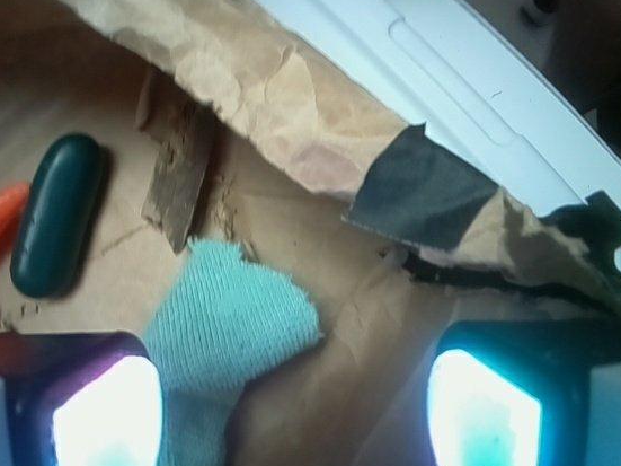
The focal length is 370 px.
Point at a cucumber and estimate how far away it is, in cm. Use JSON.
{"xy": [68, 178], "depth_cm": 16.8}
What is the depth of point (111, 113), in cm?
19.0
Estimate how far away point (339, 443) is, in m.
0.163
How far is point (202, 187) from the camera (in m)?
0.184
